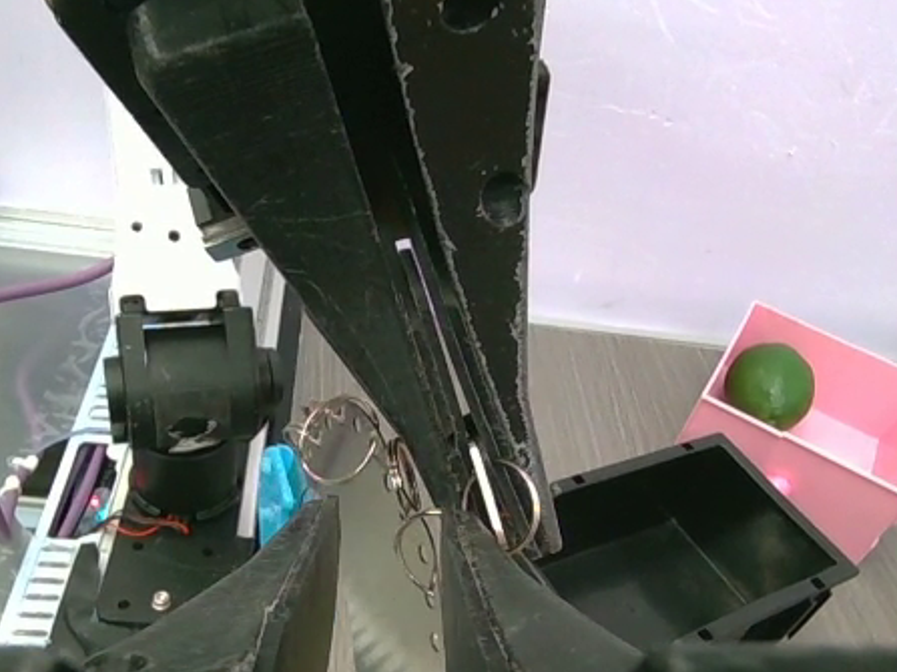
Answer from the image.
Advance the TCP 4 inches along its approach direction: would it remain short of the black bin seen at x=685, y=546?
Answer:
yes
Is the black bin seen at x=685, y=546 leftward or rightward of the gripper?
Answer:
right
